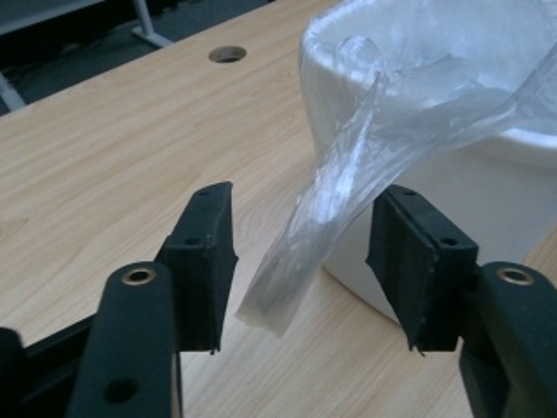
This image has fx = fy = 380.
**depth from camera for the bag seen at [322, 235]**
About 9.1 cm.

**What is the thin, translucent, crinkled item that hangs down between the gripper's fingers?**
It is a clear plastic bag, part of which hangs over the rim of a container.

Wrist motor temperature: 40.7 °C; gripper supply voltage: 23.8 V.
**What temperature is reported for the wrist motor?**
The wrist motor temperature is reported as 40.7 °C.

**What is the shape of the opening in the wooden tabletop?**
The opening in the tabletop is round.

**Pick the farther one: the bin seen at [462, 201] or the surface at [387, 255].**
The bin seen at [462, 201].

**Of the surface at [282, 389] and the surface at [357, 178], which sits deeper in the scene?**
The surface at [282, 389].

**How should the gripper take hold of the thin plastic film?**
Pinch it gently and avoid tearing it.

